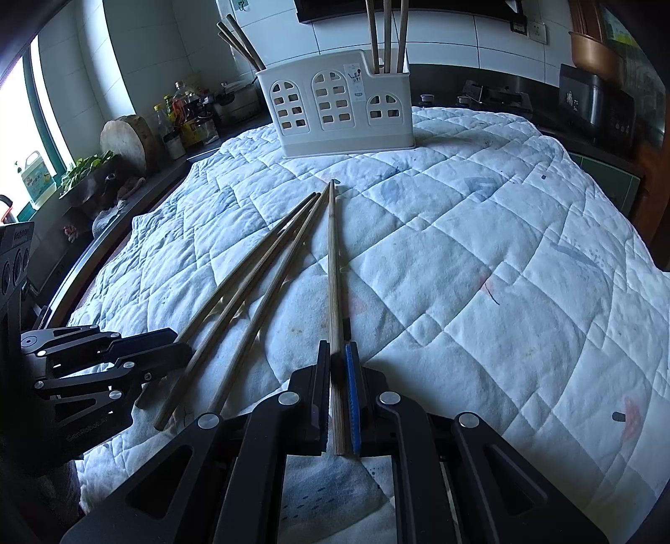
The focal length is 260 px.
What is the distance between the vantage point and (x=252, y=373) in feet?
0.44

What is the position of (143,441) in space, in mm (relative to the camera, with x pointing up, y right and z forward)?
(-103, -125, 111)

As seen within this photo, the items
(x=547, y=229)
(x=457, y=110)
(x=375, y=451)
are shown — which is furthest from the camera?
(x=457, y=110)

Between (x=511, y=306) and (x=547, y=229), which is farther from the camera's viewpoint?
(x=547, y=229)

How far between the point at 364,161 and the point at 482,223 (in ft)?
0.55

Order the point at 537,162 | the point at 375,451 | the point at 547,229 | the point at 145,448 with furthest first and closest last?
the point at 537,162
the point at 547,229
the point at 145,448
the point at 375,451

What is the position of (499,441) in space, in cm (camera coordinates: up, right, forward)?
(-4.4, 4.6, 5.1)

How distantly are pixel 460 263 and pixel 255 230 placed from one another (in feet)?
0.58

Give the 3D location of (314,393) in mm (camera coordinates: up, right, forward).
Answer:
(-37, -7, 82)

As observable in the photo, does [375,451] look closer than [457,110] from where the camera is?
Yes

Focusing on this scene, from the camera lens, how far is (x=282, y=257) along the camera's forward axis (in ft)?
0.64

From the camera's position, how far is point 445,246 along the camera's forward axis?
0.562 feet

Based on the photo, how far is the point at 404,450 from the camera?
5.3 centimetres

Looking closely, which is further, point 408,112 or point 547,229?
point 408,112

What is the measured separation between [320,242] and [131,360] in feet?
0.52

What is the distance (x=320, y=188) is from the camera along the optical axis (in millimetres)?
258

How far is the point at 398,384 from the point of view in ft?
0.38

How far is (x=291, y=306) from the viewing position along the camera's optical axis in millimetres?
161

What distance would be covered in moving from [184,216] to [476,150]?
1.342 feet

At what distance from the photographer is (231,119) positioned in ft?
2.74

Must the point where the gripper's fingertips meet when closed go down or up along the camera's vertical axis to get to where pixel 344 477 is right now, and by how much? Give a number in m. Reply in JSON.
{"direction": "down", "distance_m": 0.049}

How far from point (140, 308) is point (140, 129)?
2.615 ft

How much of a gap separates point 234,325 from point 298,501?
11.5 cm

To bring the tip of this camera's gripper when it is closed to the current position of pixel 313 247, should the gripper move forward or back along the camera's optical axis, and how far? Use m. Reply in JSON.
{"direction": "forward", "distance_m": 0.067}

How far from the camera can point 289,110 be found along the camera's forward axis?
11.16 inches

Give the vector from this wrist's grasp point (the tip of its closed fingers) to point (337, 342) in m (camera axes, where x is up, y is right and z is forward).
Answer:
(0.006, 0.001, 0.005)

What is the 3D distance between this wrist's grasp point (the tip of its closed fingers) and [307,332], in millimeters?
25
